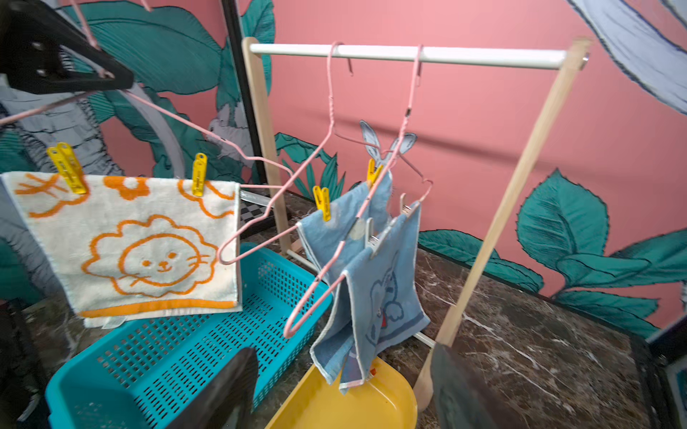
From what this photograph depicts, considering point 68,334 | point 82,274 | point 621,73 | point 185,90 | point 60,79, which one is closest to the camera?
point 60,79

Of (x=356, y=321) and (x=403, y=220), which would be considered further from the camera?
(x=403, y=220)

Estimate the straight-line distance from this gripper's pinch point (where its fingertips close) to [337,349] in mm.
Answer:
333

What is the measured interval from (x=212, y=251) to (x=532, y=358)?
23.86 inches

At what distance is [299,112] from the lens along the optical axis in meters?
0.78

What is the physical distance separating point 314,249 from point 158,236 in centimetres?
23.3

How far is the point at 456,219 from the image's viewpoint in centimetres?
63.7

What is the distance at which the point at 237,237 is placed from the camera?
1.362ft

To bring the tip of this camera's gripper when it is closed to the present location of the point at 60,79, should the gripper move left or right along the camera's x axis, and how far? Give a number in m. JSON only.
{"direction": "left", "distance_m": 0.266}

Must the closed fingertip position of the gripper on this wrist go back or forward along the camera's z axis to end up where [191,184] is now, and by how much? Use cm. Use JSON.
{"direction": "forward", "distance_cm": 24.5}

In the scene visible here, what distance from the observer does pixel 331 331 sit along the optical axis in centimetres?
36.1

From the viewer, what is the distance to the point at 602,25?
0.36 meters

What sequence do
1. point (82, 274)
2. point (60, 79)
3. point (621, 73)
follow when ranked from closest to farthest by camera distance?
point (60, 79)
point (82, 274)
point (621, 73)

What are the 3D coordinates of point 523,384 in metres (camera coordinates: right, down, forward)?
(0.319, 0.266, 0.418)

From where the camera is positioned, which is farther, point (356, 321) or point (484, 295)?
point (484, 295)

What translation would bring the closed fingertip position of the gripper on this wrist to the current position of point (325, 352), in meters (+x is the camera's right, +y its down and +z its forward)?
(-0.024, 0.147, 0.292)

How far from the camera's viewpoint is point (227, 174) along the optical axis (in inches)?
35.51

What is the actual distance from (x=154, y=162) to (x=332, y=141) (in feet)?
1.72

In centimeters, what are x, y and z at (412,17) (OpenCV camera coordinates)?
(14.9, -39.4, 49.9)

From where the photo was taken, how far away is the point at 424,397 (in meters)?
0.40

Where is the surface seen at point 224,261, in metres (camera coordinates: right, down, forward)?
(-0.196, 0.064, 0.408)

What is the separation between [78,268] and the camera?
33.7 centimetres

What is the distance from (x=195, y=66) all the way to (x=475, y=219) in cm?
88.4

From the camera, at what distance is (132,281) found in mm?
374

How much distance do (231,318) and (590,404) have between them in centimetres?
66.2

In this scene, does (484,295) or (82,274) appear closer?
(82,274)

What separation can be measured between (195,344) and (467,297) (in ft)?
1.64
